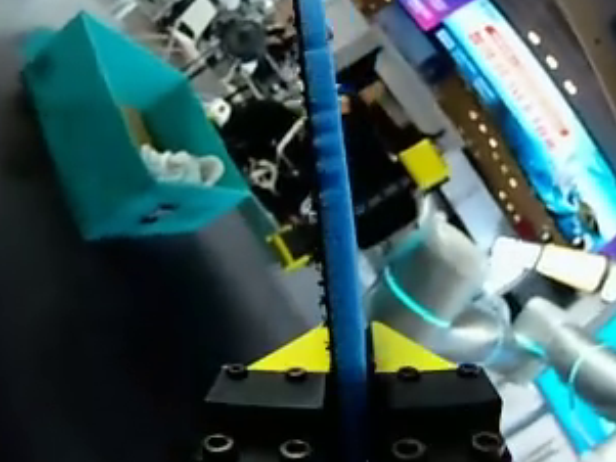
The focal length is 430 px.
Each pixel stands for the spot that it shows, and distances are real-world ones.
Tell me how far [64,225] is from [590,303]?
5.30 metres

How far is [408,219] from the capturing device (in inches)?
14.08

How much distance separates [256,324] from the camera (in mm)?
871

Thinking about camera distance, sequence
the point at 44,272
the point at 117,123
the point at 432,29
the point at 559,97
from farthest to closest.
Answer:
the point at 432,29, the point at 559,97, the point at 117,123, the point at 44,272

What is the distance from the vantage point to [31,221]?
1.431 ft

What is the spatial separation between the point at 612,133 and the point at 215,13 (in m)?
5.53

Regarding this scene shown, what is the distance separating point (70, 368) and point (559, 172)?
6697 mm

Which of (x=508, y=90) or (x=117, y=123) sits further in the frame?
(x=508, y=90)

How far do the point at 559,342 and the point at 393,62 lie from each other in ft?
21.92

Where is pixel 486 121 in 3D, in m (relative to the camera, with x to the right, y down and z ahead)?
(2.790, -1.671, 6.234)

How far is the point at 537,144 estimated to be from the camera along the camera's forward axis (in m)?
5.78

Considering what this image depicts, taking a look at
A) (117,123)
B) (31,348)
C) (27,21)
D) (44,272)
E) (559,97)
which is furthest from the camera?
(559,97)

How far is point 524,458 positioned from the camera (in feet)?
10.30

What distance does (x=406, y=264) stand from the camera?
507mm

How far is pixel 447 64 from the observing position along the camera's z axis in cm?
641.3

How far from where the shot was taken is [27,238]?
0.42 metres

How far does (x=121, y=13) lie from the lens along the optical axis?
1405 millimetres

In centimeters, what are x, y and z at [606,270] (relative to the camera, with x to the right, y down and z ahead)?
(340.3, 60.3, 415.4)

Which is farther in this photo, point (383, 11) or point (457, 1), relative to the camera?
point (383, 11)

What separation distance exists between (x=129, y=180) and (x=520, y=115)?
6550mm

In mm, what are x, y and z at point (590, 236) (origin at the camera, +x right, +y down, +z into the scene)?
(4236, 231, 5584)

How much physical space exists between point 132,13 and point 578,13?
5.21 m

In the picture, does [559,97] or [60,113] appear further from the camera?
[559,97]
